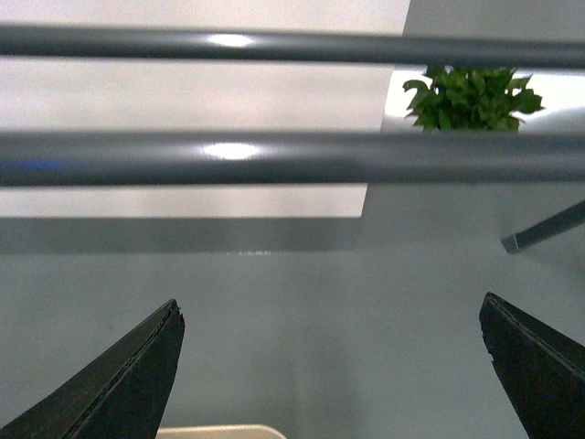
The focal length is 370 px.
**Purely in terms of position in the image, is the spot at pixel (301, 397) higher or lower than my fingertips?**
lower

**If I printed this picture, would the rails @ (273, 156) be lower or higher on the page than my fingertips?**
higher

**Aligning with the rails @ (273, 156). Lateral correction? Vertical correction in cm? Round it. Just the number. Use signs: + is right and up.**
-2, 2

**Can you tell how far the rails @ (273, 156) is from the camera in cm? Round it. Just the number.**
15

